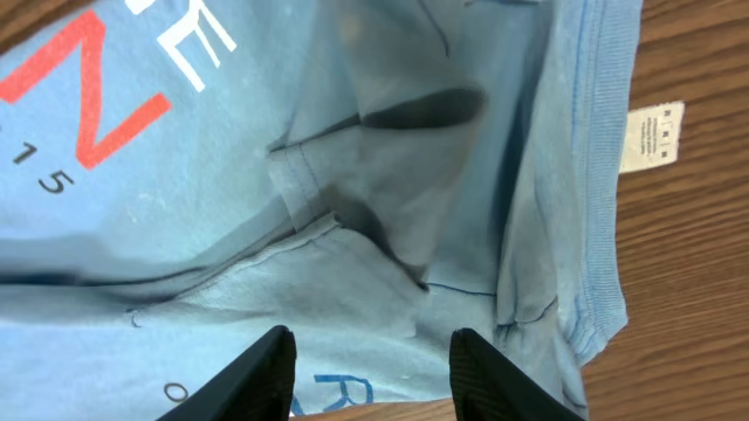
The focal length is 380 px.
Query: I'm trying to figure out where the small white tag is compared to the tips of the gripper fingers. Can you give me x, y, z in millimeters? The axes follow the camera: x right, y down, z forward.
Result: [116, -70, 60]
